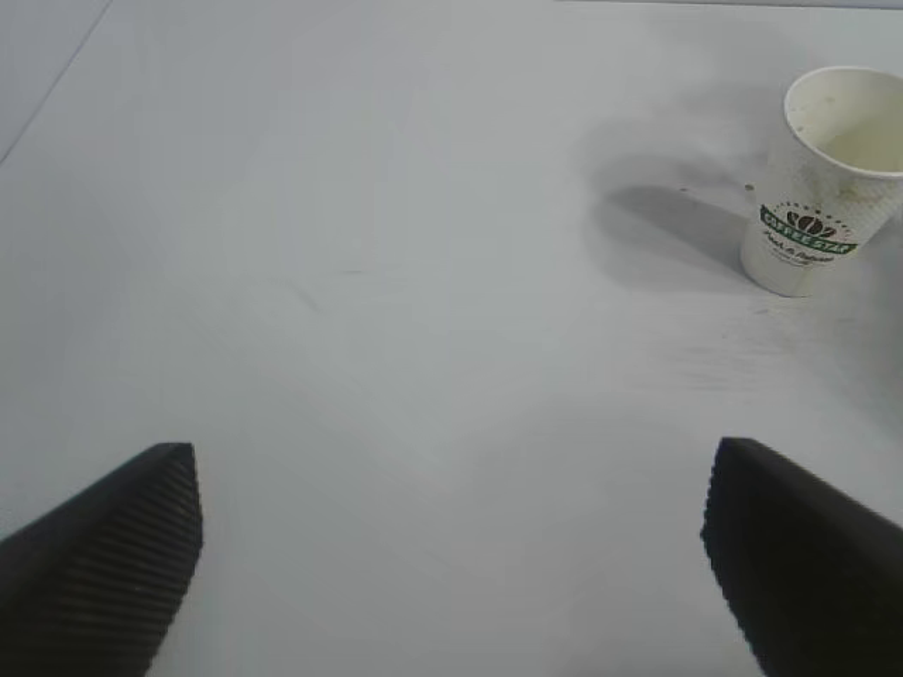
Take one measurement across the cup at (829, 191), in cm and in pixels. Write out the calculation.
Actual span ≈ 13.2 cm
Endpoints: (804, 295), (861, 68)
Apparent span = √((861 − 804)² + (295 − 68)²) = 234 px
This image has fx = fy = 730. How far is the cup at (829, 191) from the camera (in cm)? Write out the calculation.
Depth = focal length × actual span ÷ apparent span = 730 × 13.2 ÷ 234 = 41.2 cm
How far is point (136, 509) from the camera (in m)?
0.10
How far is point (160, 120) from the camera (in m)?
0.56
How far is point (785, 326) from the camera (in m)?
0.44
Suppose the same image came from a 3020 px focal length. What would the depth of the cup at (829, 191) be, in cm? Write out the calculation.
Depth = focal length × actual span ÷ apparent span = 3020 × 13.2 ÷ 234 = 170.4 cm
